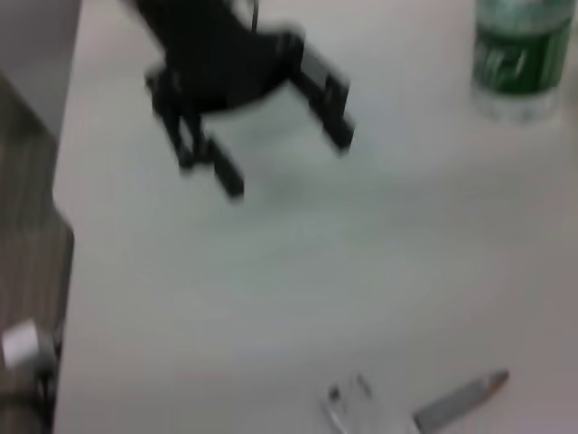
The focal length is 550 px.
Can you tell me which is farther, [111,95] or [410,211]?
[111,95]

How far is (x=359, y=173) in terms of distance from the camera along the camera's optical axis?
37.8 centimetres

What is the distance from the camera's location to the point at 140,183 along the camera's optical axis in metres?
0.412

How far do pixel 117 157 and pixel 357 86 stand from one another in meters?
0.197

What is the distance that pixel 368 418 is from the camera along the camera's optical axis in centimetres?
27.8

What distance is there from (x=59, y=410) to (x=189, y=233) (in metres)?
0.131

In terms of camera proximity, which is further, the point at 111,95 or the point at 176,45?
the point at 111,95

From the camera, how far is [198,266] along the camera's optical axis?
0.356m

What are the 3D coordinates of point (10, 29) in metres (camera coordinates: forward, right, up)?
(0.737, -0.380, 0.253)

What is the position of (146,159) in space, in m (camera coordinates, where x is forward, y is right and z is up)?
(0.427, -0.115, 0.046)

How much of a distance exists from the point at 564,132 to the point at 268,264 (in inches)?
8.42

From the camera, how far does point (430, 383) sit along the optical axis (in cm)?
28.0

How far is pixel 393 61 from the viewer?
441 millimetres

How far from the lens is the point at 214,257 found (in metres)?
0.357

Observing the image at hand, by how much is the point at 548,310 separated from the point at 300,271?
0.140m

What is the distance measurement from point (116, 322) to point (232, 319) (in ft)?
0.244

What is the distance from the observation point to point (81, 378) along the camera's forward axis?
0.322 meters

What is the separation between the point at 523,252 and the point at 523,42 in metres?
0.126

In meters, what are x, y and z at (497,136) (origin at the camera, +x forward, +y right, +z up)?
(0.374, 0.137, 0.056)

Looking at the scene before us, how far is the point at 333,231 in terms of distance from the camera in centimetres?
35.2

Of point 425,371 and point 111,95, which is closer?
point 425,371
